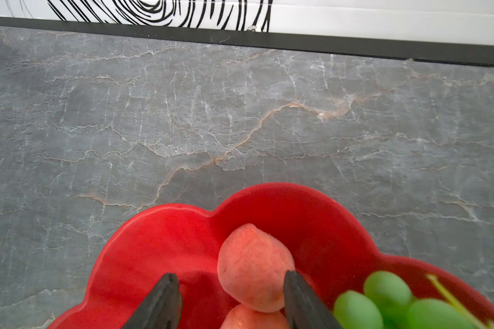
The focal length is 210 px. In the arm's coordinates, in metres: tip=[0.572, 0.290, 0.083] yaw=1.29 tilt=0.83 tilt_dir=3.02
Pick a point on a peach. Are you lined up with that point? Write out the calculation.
Peach: pixel (256, 260)
Spot straight below the gripper: (237, 277)
Offset right in the picture ~ 0.010 m
Offset up in the picture ~ 0.008 m
Picture right, in the arm's axes = (cos(yaw), sin(yaw)) = (cos(1.29), sin(1.29)) = (0.277, 0.961)
Picture up, in the arm's axes = (-sin(yaw), cos(yaw)) = (-0.961, 0.277)
Move = offset right * picture right + offset up * picture up = 0.010 * (0.277, 0.961) + 0.008 * (-0.961, 0.277) = (-0.005, 0.012) m
Goal = tip + move = (0.572, 0.290) + (-0.005, 0.012) = (0.567, 0.302) m
Distance to move = sqrt((-0.005)**2 + 0.012**2) = 0.013 m
Lined up (within 0.02 m)? 0.013 < 0.02, so yes
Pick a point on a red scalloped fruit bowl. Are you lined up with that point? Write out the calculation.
Red scalloped fruit bowl: pixel (172, 237)
Spot straight below the gripper: (237, 277)
Offset right in the picture ~ -0.043 m
Offset up in the picture ~ 0.019 m
Picture right, in the arm's axes = (cos(yaw), sin(yaw)) = (cos(1.29), sin(1.29)) = (0.277, 0.961)
Picture up, in the arm's axes = (-sin(yaw), cos(yaw)) = (-0.961, 0.277)
Move = offset right * picture right + offset up * picture up = -0.043 * (0.277, 0.961) + 0.019 * (-0.961, 0.277) = (-0.030, -0.036) m
Goal = tip + move = (0.572, 0.290) + (-0.030, -0.036) = (0.542, 0.254) m
Distance to move = sqrt((-0.030)**2 + (-0.036)**2) = 0.047 m
Lined up (within 0.02 m)? 0.047 >= 0.02, so no
